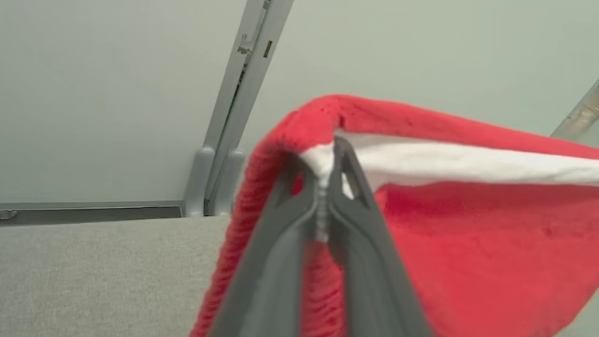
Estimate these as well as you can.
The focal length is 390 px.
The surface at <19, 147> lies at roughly 26.5 inches from the camera.
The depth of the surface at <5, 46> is 21.8 inches.
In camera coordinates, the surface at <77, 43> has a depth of 23.0 inches.
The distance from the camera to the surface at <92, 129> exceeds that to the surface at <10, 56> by 5.2 inches.
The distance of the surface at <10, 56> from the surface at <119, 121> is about 7.6 inches.
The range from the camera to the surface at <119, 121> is 27.7 inches.
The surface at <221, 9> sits 24.5 inches from the camera.
